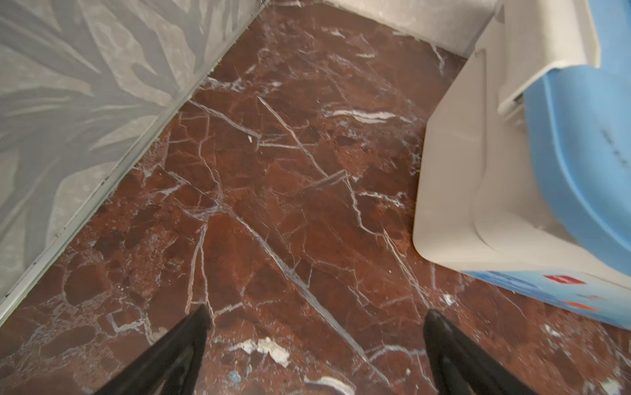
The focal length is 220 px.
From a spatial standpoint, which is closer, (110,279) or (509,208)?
(509,208)

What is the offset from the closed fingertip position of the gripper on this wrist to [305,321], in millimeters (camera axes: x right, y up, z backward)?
(-8, -62, -120)

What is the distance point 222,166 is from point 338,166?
139 millimetres

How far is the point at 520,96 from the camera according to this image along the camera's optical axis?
11.6cm

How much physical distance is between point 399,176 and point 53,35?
368 mm

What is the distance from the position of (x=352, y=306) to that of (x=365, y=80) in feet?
0.939

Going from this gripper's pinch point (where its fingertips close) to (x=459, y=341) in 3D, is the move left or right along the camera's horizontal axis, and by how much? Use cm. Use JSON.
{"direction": "right", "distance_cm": 4.9}

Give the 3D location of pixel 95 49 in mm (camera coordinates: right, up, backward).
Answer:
(-230, 144, -232)

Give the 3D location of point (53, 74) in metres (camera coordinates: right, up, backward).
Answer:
(-0.248, 0.108, -0.210)

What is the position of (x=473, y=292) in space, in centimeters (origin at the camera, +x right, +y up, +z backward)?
(17.1, -9.6, -23.7)

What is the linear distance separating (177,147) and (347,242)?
0.733 feet

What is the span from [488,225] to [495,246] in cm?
1.6

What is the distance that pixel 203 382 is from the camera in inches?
7.51

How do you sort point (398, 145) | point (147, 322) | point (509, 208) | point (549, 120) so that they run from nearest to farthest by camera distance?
point (549, 120) → point (509, 208) → point (147, 322) → point (398, 145)

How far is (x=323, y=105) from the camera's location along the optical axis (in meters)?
0.305

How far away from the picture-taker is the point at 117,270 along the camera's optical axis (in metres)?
0.213

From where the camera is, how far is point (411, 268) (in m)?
0.240

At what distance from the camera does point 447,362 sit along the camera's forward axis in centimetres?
7.9

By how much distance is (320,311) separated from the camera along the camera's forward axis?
21.8 centimetres

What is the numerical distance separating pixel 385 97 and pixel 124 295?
1.224 ft

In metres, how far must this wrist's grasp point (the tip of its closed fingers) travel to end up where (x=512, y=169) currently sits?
0.136

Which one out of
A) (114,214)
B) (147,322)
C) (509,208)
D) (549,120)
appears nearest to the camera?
(549,120)

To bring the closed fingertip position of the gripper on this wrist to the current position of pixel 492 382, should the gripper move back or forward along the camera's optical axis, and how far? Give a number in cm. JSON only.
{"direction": "back", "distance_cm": 3.5}

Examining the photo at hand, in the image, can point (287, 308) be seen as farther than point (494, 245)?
Yes

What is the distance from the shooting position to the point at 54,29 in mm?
199

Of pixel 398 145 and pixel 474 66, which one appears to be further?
pixel 398 145

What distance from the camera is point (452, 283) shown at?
0.780 ft
